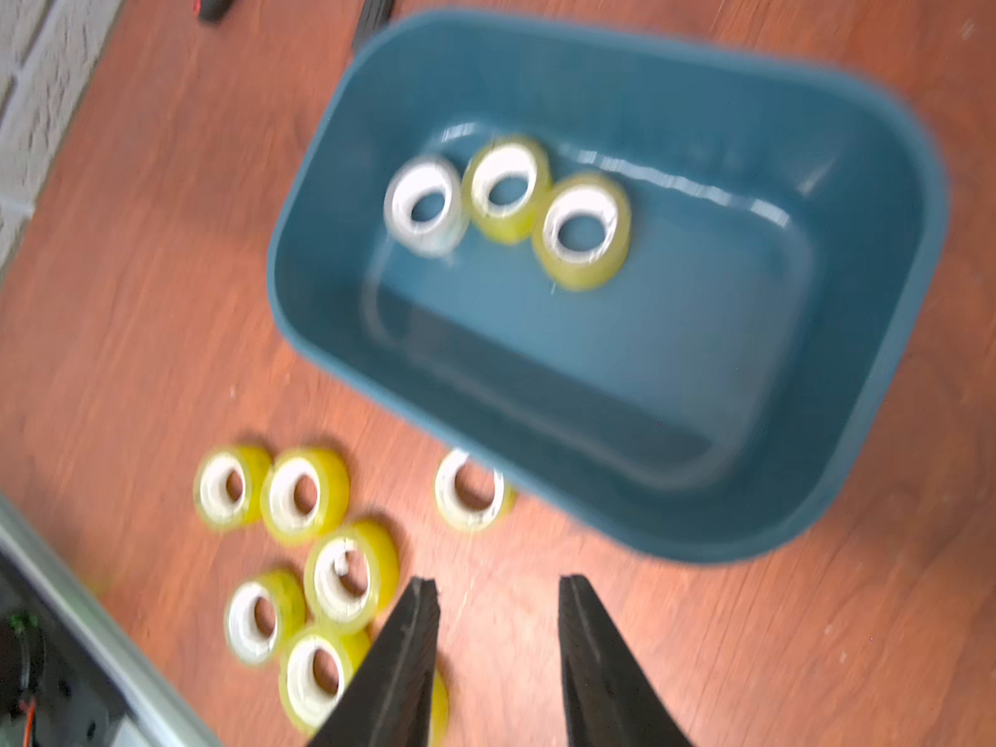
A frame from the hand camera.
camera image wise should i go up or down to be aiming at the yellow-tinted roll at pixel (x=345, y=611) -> down
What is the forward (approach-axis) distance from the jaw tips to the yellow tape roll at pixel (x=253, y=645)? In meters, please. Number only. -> 0.086
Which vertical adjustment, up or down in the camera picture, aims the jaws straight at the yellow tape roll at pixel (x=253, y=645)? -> down
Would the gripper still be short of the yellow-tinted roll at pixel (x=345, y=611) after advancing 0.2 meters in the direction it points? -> nope
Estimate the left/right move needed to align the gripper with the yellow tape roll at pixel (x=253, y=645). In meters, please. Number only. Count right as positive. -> -0.145
